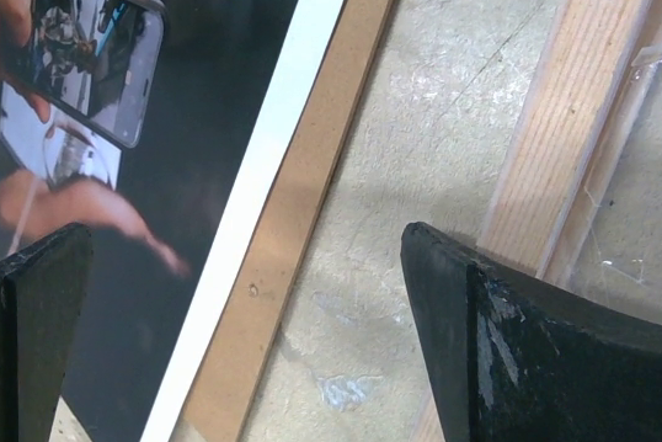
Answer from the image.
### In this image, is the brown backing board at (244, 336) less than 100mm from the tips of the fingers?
Yes

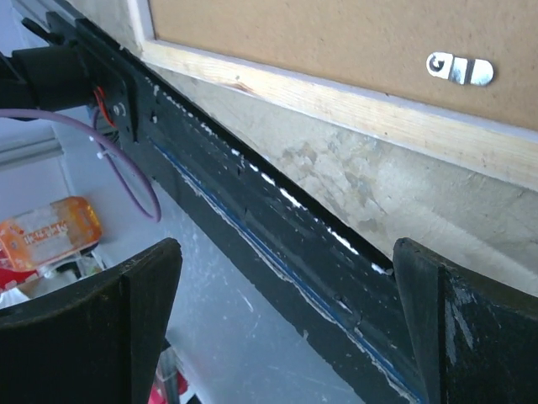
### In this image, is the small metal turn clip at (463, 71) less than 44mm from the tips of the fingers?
No

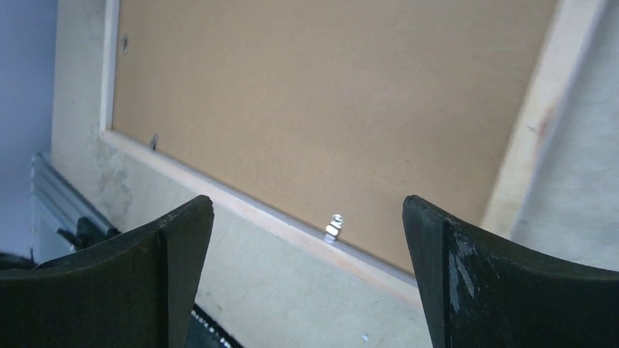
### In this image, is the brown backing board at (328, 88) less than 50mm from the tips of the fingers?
No

